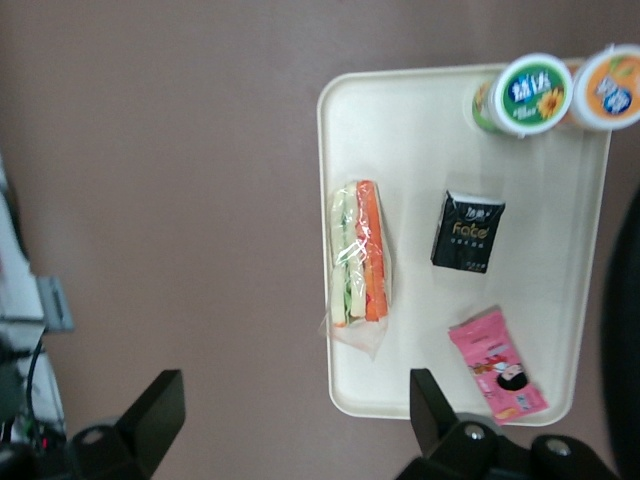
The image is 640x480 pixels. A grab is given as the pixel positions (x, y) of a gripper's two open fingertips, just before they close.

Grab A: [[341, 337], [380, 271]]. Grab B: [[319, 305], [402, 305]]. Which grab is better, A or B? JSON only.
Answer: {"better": "B", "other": "slips"}

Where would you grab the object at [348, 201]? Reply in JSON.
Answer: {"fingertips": [[322, 264], [393, 257]]}

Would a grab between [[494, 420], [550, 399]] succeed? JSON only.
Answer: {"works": false, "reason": "slips"}

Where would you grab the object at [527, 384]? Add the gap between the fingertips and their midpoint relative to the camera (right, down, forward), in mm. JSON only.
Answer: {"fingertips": [[463, 374], [524, 348]], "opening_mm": 70, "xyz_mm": [183, 131, 414]}

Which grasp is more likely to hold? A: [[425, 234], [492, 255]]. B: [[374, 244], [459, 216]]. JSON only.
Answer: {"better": "A", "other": "finger_hits_object"}

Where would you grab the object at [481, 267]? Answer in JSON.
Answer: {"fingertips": [[425, 223], [499, 236]]}

